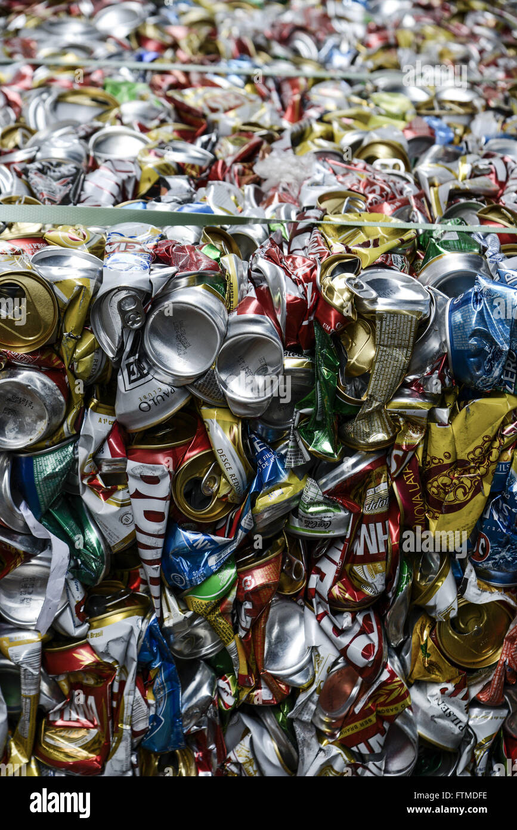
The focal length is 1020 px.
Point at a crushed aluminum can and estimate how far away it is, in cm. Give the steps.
Position in the image: (184, 330)
Edge pixels: (166, 382), (204, 274)
Size in the image = sqrt((204 - 166)^2 + (382 - 274)^2) = 114 px
Actual size ≈ 7.7 cm
Distance = focal length * actual size / size in the image = 1020 * 7.7 / 114 = 68.9 cm
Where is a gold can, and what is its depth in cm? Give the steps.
Position in the image: (201, 489)
Edge pixels: (195, 455), (208, 521)
Size in the image = sqrt((208 - 195)^2 + (521 - 455)^2) = 67 px
Actual size ≈ 4.6 cm
Distance = focal length * actual size / size in the image = 1020 * 4.6 / 67 = 70.0 cm
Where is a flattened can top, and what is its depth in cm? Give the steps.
Position in the image: (387, 292)
Edge pixels: (346, 284), (430, 300)
Size in the image = sqrt((430 - 346)^2 + (300 - 284)^2) = 86 px
Actual size ≈ 5.8 cm
Distance = focal length * actual size / size in the image = 1020 * 5.8 / 86 = 68.8 cm
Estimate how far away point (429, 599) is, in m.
0.731
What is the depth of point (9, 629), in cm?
71.5
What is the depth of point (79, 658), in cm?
71.5
